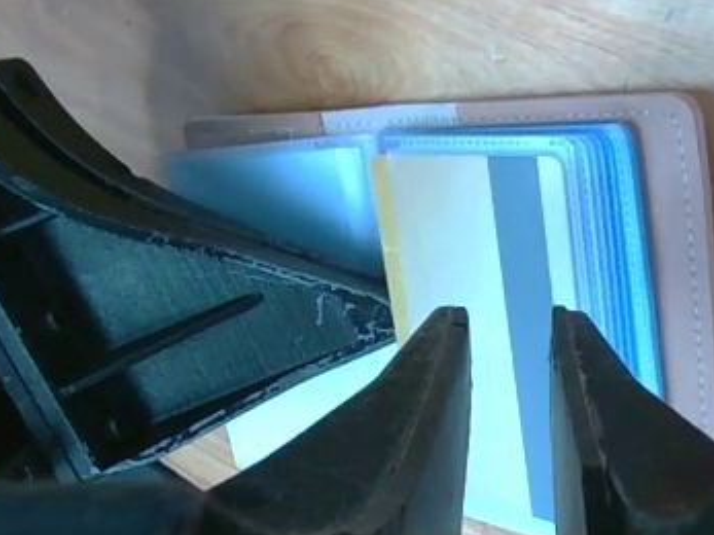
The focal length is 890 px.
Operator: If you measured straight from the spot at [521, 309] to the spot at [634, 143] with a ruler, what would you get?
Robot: 4.4 centimeters
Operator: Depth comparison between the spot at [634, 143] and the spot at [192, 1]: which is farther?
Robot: the spot at [192, 1]
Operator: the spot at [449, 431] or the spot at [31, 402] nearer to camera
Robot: the spot at [449, 431]
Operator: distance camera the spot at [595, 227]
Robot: 17.1 centimeters
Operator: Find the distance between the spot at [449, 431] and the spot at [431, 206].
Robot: 9.5 centimeters
